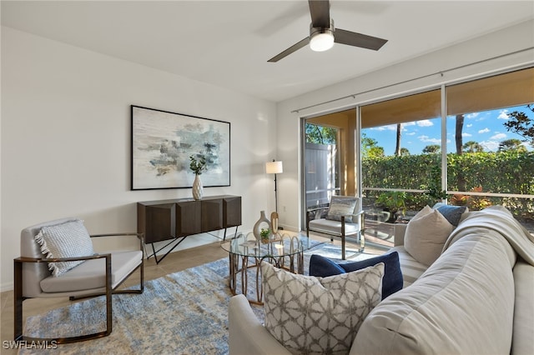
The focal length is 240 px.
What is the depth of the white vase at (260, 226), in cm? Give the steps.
Opposite edges: (264, 210), (257, 241)
Physical size ≈ 36.4 cm
Size in pixels = √((264 - 257)² + (241 - 210)²) = 32 px
Distance from the camera = focal length · physical size / size in pixels = 240 · 36.4 / 32 = 273.0 cm
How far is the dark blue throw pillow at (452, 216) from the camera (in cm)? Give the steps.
Opposite edges: (434, 204), (458, 223)
Physical size ≈ 27.1 cm
Size in pixels = √((458 - 434)² + (223 - 204)²) = 31 px
Distance from the camera = focal length · physical size / size in pixels = 240 · 27.1 / 31 = 209.8 cm
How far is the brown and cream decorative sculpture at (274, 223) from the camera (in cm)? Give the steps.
Opposite edges: (274, 211), (274, 233)
Physical size ≈ 27.0 cm
Size in pixels = 233 - 211 = 22 px
Distance from the camera = focal length · physical size / size in pixels = 240 · 27.0 / 22 = 294.5 cm
